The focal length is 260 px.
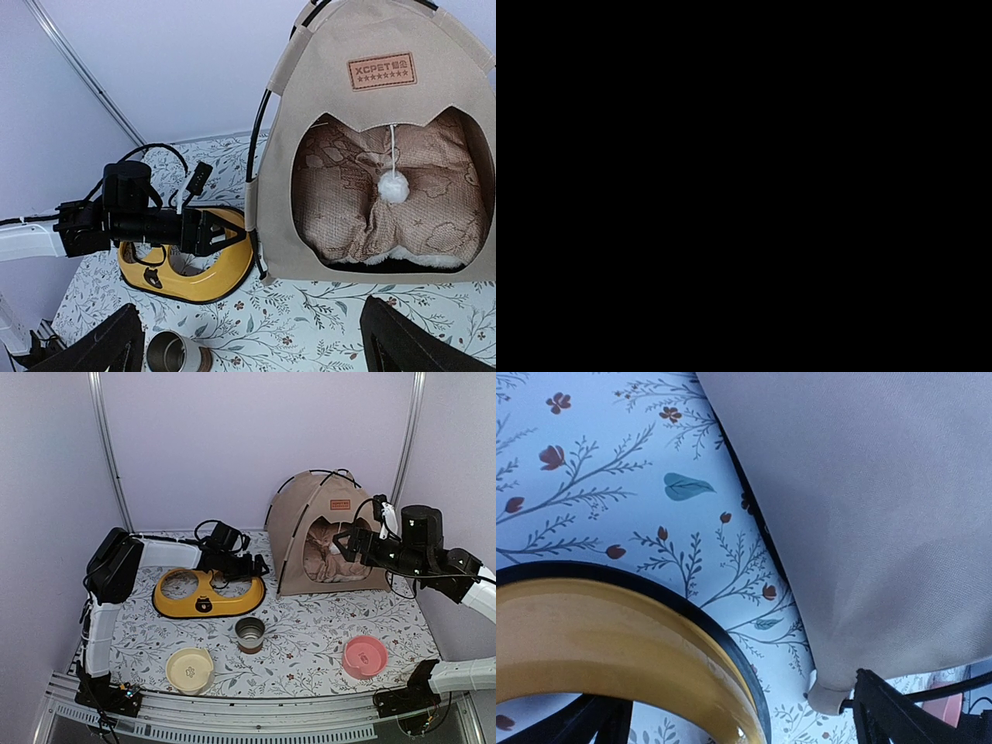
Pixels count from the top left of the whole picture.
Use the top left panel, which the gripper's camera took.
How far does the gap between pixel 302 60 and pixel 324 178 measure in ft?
0.59

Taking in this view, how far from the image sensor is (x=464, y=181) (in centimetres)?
27.3

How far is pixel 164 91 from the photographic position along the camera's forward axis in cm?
71.3

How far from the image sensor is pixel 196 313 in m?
0.43

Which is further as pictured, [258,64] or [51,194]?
[51,194]

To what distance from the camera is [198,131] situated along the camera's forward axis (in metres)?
0.81

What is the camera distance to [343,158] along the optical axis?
0.39 metres

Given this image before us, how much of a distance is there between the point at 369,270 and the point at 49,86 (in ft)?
3.12

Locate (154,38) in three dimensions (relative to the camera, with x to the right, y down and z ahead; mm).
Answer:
(-241, -372, 573)

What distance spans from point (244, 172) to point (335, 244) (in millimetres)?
334

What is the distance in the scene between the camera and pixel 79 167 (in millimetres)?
749

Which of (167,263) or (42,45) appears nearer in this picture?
(167,263)

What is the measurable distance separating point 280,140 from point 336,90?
7.8 cm

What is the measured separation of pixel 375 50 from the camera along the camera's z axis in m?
0.20

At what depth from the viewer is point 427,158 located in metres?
0.34

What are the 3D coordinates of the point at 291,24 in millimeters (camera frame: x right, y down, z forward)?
(85, -320, 458)

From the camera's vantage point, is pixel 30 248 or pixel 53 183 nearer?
pixel 30 248

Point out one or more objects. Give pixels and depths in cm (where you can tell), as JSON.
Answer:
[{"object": "white pom-pom", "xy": [394, 186], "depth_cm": 28.1}, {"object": "tent", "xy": [324, 116]}, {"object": "patterned cushion", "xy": [363, 218], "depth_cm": 32.4}, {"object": "brown label", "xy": [381, 70], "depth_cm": 21.0}]
